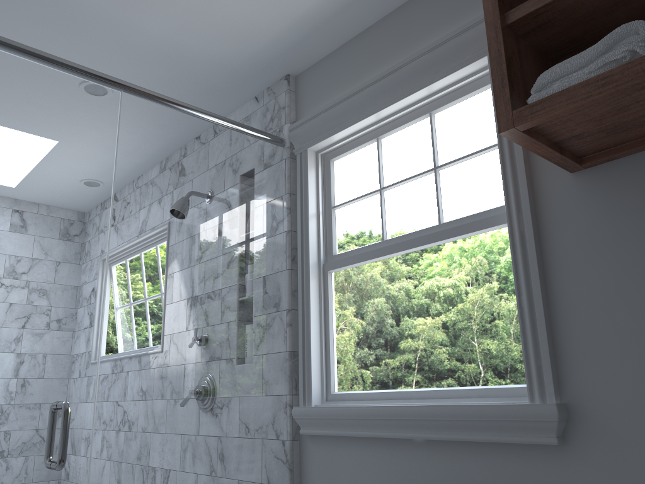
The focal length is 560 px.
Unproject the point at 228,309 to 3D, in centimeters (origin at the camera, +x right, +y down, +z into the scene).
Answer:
(-92, 66, 545)

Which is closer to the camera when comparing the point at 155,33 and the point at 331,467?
the point at 331,467

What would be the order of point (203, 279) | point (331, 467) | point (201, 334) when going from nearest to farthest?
point (331, 467), point (201, 334), point (203, 279)

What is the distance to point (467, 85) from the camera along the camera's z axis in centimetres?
186

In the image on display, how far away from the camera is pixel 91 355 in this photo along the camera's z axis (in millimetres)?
5577

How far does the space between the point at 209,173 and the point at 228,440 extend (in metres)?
3.06

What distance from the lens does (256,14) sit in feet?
6.86

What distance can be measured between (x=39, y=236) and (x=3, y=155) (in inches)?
39.1

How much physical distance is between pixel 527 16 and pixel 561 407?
0.93 m

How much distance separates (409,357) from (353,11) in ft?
40.8

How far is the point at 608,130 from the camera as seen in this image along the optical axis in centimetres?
128

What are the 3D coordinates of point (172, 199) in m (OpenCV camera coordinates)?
(-1.69, -0.48, 6.29)

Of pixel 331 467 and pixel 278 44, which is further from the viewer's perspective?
pixel 278 44

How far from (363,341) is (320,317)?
1235 cm

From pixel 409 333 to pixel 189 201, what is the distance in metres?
9.04

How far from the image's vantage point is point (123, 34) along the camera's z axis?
7.19 feet

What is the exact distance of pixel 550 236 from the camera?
1481 mm

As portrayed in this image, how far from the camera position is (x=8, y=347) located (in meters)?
5.38

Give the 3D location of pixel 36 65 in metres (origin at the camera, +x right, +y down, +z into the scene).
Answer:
(-2.86, -1.77, 5.58)

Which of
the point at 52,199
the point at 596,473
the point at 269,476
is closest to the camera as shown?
the point at 596,473

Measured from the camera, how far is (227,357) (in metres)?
5.13

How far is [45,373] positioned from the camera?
216 inches

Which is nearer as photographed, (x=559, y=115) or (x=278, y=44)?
(x=559, y=115)
